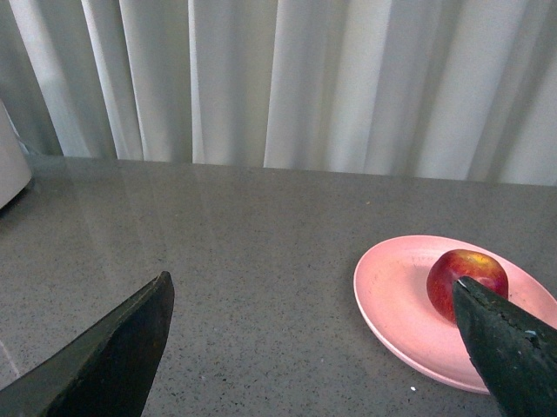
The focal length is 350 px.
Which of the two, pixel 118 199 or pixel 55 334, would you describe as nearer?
pixel 55 334

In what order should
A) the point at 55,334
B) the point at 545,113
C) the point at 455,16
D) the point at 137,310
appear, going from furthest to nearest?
the point at 545,113 → the point at 455,16 → the point at 55,334 → the point at 137,310

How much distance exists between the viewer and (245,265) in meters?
0.47

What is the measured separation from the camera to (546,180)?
694 millimetres

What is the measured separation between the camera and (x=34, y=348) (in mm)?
355

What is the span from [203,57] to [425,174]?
1.599 feet

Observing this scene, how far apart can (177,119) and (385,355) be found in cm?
59.2

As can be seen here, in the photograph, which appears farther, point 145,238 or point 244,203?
point 244,203

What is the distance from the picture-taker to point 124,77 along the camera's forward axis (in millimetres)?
661

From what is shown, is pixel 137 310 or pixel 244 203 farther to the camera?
pixel 244 203

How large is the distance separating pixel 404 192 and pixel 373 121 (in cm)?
14.6

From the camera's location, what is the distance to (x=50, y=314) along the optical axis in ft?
1.29

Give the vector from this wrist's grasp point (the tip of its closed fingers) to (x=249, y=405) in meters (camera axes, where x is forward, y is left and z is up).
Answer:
(0.204, 0.034, -0.149)

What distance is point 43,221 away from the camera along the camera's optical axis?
561 millimetres

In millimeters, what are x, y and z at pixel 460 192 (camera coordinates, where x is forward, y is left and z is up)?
(657, -348, 40)

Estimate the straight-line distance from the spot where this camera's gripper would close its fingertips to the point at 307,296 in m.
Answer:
0.33

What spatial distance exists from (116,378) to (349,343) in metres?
0.33

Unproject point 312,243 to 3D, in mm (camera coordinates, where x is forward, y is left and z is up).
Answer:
(511, -50, -44)

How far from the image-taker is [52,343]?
1.181 ft

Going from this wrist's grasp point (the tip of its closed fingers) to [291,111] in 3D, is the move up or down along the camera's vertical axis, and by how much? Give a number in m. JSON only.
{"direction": "up", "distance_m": 0.216}

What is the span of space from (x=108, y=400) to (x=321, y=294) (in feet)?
1.21

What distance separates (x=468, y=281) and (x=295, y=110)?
607 millimetres

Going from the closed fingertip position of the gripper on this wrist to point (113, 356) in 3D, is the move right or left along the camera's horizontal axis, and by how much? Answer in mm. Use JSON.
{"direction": "left", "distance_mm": 43}

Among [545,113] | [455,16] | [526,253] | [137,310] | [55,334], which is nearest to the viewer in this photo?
[137,310]

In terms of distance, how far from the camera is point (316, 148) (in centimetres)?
72.1

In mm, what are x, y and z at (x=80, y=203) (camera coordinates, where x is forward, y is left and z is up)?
(612, 351, 17)

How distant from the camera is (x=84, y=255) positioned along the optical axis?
48.6cm
